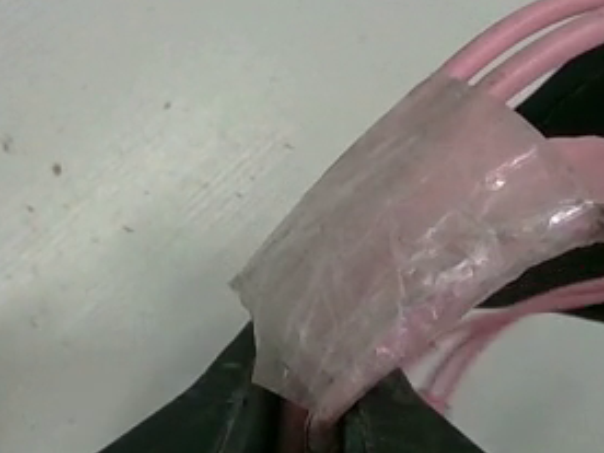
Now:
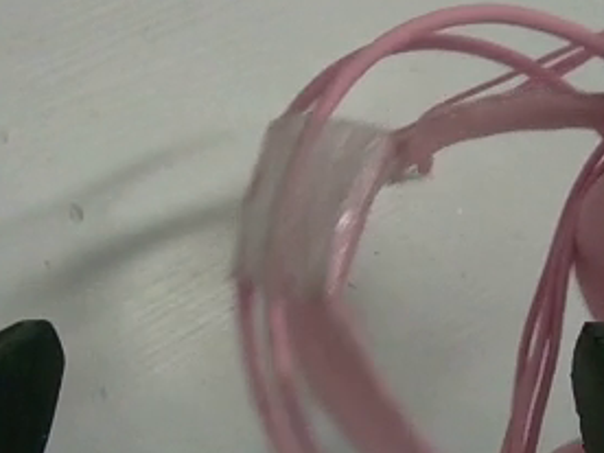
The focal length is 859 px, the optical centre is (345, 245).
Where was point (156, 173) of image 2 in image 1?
out of view
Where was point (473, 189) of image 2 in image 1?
[232, 109]
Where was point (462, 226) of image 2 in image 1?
[229, 147]
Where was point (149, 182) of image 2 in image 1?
out of view
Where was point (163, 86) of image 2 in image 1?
out of view
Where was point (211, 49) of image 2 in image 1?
out of view
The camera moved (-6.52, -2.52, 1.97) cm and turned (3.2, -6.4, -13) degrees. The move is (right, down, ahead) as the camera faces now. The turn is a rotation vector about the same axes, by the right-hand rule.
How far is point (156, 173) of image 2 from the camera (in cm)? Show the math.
Same point in image 1: out of view, so can't triangulate
Depth: about 41.3 cm
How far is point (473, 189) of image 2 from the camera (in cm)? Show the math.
Same point in image 1: (232, 109)
Lens distortion: small
With the camera's turn undone = (232, 109) rotated by (-3.2, 6.4, 13) degrees = (356, 147)
Parallax in x = 356 - 473 = -117 px
Pixels from centre = 356 - 345 = 11 px
Depth = (focal length * move right - pixels from centre * move ahead) / parallax = (859 * (-6.52) - 11 * 1.97) / (-117) = (-5600.68 - 21.67) / (-117) = -5622.35 / (-117) = 48.1 cm
